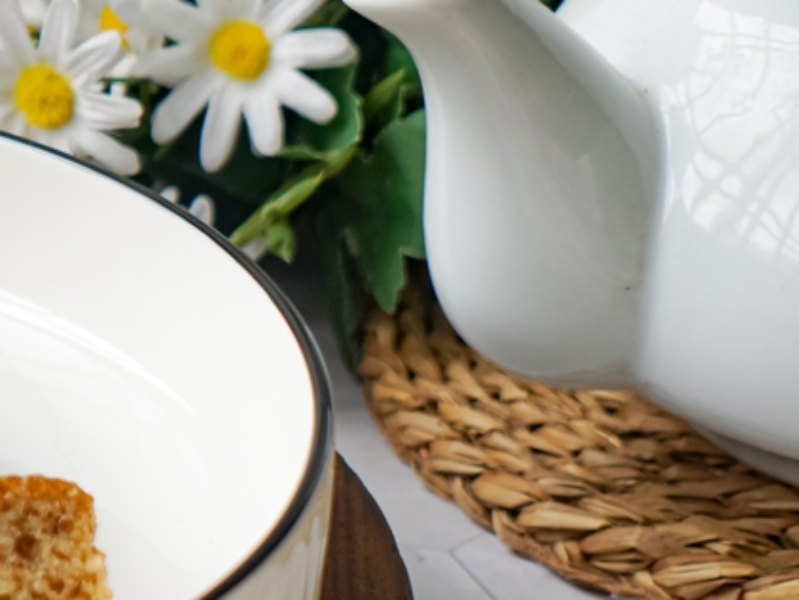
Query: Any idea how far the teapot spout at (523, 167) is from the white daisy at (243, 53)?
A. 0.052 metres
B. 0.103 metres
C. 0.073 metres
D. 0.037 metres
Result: B. 0.103 metres
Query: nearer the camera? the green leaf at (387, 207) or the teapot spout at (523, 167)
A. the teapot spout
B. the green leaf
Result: A. the teapot spout
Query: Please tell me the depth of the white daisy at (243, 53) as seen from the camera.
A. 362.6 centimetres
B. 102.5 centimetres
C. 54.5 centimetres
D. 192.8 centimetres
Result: C. 54.5 centimetres
